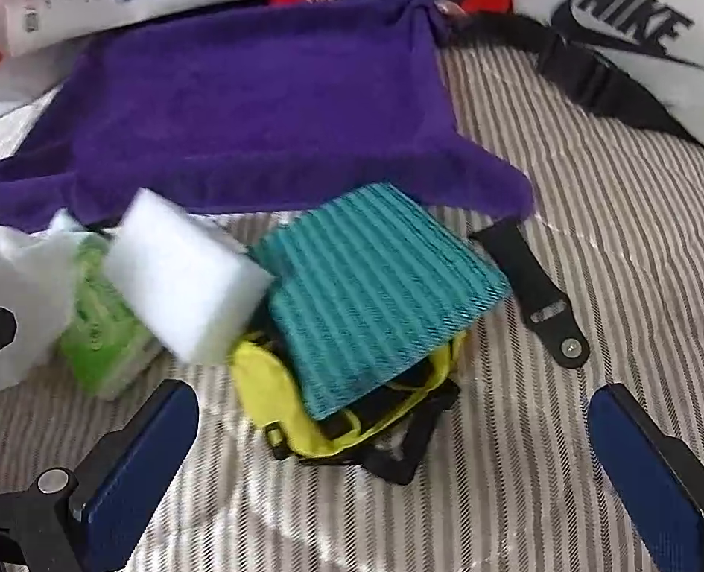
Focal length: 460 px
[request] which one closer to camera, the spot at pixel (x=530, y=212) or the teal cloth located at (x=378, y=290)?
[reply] The teal cloth located at (x=378, y=290)
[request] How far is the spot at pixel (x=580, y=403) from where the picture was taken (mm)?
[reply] 196 mm
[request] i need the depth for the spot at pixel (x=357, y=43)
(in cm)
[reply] 35.3 cm
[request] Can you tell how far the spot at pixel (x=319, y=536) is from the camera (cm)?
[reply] 17.7 cm
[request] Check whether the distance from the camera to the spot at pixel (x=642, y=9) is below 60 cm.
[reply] Yes
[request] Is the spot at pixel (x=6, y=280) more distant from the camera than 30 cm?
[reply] No
